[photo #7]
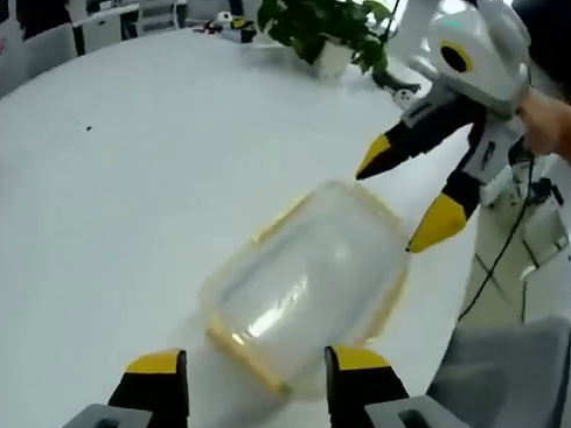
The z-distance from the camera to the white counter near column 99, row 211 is 221 millimeters.
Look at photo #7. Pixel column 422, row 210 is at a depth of 365 millimeters.
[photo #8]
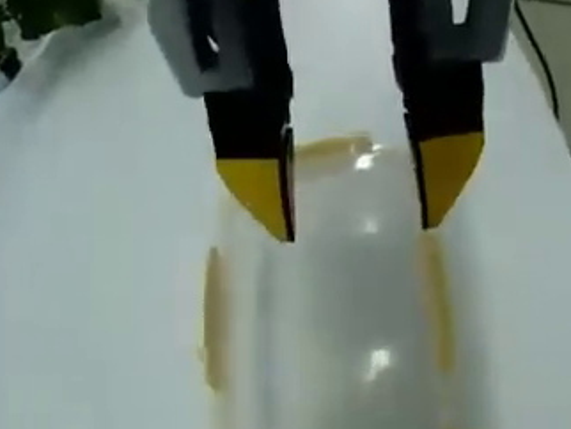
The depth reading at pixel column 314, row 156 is 286 millimeters.
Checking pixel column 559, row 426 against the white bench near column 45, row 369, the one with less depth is pixel column 559, row 426.
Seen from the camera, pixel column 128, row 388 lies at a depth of 244 millimeters.
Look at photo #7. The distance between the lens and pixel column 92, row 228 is 207 millimeters.
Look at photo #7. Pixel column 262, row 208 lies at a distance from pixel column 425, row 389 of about 289 millimeters.
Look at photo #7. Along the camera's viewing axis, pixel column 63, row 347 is 130 millimeters out.
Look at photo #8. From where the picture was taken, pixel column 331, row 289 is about 236 millimeters away.
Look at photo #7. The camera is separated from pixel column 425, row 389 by 193 millimeters.
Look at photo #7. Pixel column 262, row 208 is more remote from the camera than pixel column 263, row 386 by 110 millimeters.
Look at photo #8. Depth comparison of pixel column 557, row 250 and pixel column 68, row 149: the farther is pixel column 68, row 149.
